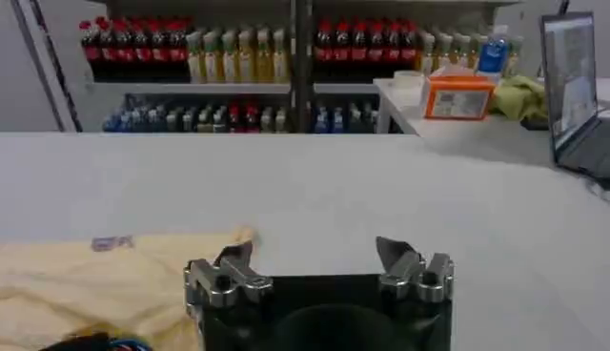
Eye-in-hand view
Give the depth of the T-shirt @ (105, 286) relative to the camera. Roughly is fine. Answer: 32 cm
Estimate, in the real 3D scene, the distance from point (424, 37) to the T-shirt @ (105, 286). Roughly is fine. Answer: 139 cm
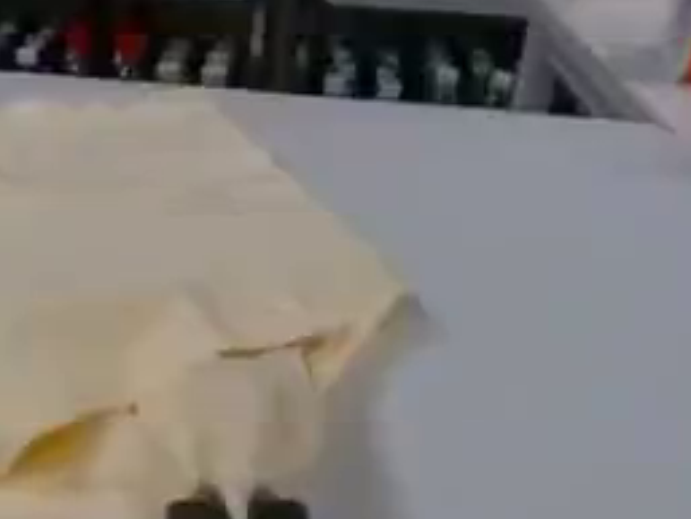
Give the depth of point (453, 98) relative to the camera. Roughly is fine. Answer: 138 cm
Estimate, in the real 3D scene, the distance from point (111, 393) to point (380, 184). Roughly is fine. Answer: 25 cm
